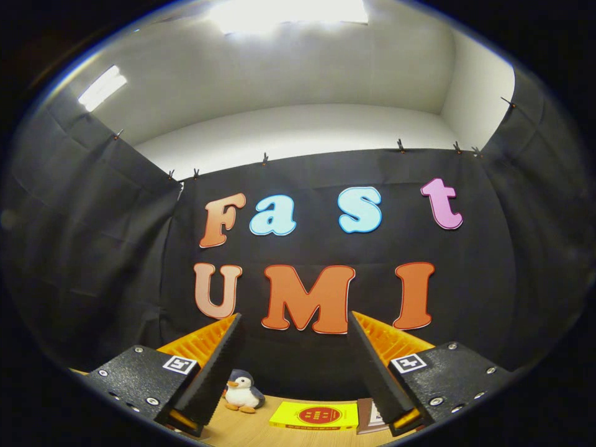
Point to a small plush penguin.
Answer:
[241, 392]

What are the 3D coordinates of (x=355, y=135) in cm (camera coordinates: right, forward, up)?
(61.8, 195.7, 110.3)

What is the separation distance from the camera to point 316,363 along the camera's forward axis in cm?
63.0

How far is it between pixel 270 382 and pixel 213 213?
1106mm

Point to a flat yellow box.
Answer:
[315, 416]

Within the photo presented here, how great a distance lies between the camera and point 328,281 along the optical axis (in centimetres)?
76.9

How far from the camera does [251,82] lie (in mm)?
1872

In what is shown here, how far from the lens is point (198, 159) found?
2.053m

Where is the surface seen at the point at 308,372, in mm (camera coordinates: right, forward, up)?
(46, 617, -693)

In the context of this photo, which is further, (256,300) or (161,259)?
(161,259)

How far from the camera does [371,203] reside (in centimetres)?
86.2

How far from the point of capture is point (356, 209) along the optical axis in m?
0.873

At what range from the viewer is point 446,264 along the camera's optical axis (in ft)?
2.088

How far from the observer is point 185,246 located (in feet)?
3.763

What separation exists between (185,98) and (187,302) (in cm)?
280.2

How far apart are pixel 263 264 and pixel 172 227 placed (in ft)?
2.806

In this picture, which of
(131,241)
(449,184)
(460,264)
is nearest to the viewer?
(460,264)

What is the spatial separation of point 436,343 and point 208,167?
240.8cm

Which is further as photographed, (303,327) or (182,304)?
(182,304)
